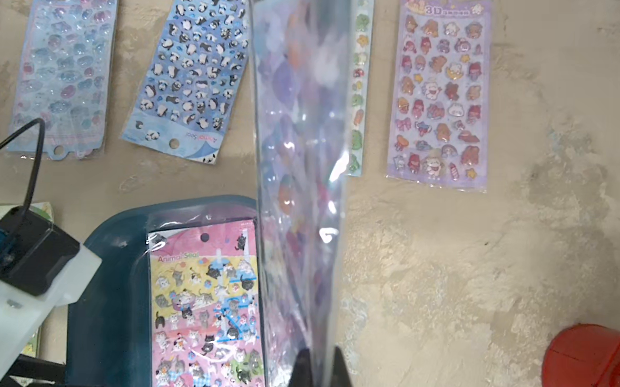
The spot at pixel 438,267 has a depth from the camera of 330 millimetres.
The spot at pixel 236,122 sits 360 millimetres from the camera.
The camera sees the spot at pixel 16,220 at a depth of 198 millimetres.
Of the spot at pixel 112,287 and the spot at pixel 517,54, the camera is farther from the spot at pixel 517,54.
